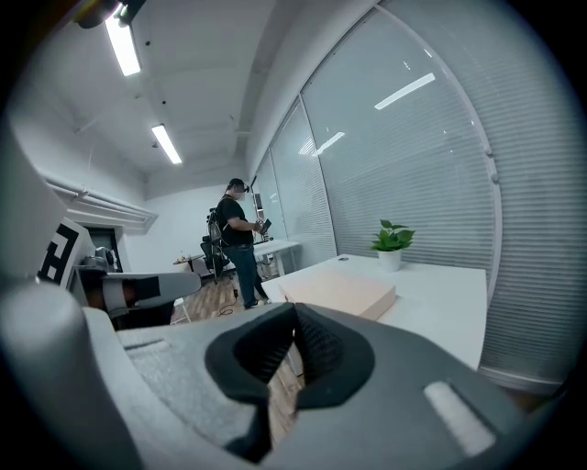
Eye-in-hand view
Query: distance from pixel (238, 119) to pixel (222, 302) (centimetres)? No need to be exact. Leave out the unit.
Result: 368
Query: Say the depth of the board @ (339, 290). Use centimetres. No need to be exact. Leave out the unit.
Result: 37
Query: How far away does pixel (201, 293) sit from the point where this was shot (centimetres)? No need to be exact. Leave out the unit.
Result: 257
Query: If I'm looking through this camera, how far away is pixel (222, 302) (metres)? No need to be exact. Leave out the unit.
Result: 2.09
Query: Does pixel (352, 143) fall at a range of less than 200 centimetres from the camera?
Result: yes
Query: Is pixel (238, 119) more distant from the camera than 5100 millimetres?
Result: no
